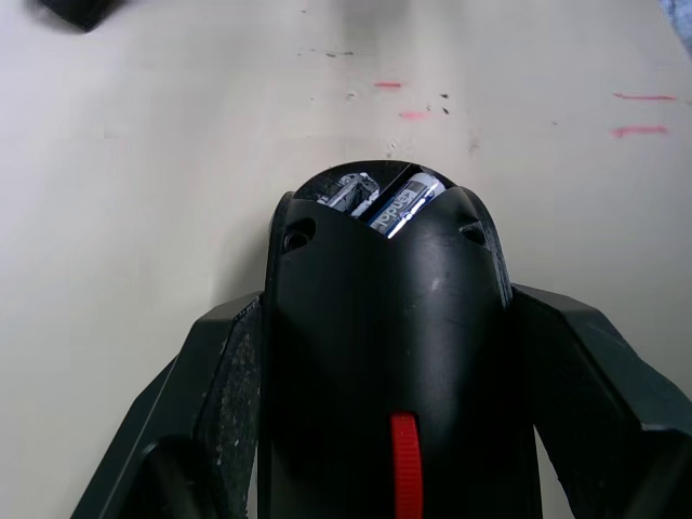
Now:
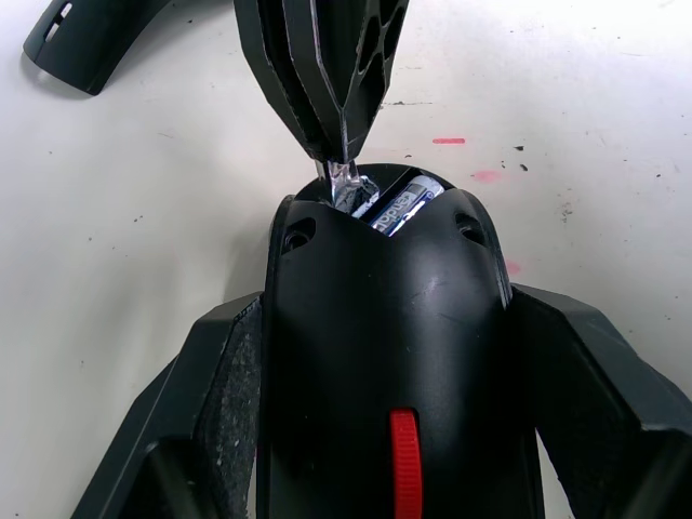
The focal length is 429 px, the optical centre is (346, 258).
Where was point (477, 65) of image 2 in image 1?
out of view
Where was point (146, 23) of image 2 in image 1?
out of view
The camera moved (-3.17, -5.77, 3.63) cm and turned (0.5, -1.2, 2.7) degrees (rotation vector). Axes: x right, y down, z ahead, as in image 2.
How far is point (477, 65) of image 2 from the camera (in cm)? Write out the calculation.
Match in image 1: out of view, so can't triangulate
Depth ≈ 17.3 cm
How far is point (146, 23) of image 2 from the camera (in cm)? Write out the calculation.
Match in image 1: out of view, so can't triangulate
Depth ≈ 18.3 cm
